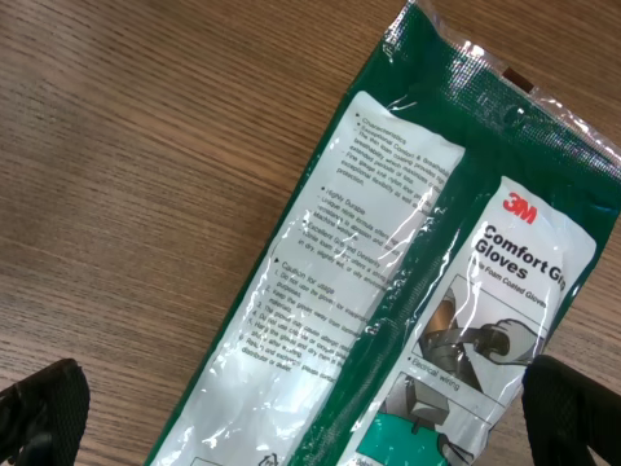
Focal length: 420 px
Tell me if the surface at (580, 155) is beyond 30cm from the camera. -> no
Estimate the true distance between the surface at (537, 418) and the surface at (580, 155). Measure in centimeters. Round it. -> Approximately 15cm.
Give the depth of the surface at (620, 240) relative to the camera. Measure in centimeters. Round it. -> Roughly 21cm.
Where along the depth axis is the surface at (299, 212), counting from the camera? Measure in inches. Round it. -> It's 7in away.
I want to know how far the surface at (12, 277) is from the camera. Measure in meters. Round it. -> Roughly 0.16m from the viewpoint.
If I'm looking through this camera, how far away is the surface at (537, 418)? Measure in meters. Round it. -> The surface at (537, 418) sits about 0.09m away.
